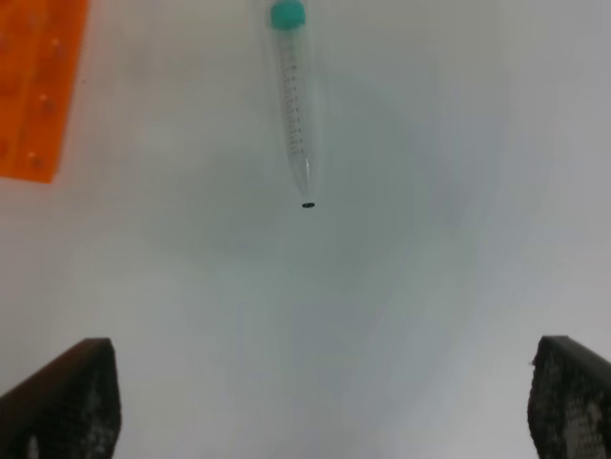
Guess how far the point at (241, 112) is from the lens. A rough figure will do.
378 mm.
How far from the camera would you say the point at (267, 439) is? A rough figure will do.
360 mm.
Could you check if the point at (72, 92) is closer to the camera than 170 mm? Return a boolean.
False
